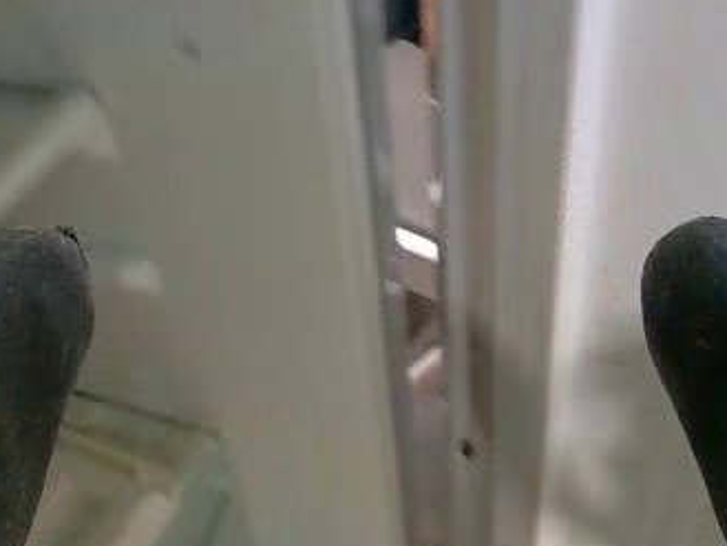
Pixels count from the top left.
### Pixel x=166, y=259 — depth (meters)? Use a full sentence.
Measured from the camera, pixel x=166, y=259 is 0.314 m away.

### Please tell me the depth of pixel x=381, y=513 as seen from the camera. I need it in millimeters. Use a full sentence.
Measured from the camera, pixel x=381, y=513 is 404 mm away.

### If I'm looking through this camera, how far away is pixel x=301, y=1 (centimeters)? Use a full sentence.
The distance between the lens and pixel x=301, y=1 is 23.2 cm.

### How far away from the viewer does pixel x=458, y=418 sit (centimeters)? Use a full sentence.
Pixel x=458, y=418 is at a depth of 34.0 cm.

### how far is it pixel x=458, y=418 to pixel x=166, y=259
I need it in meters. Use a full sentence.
Between pixel x=458, y=418 and pixel x=166, y=259, the distance is 0.122 m.

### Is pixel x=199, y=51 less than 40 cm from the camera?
Yes.

